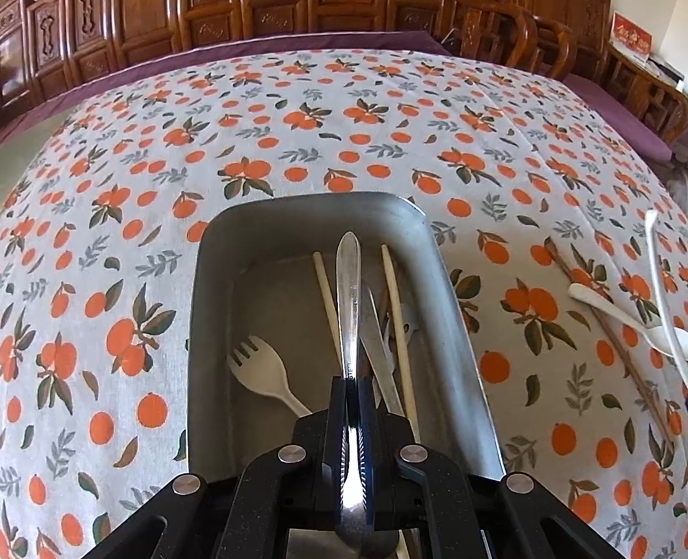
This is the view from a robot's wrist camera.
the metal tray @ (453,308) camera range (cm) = 15.3
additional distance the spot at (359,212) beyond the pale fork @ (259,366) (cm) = 3.4
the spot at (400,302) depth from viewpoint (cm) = 20.9
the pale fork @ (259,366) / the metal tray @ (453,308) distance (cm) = 9.9
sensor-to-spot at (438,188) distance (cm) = 27.9
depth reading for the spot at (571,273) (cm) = 23.5
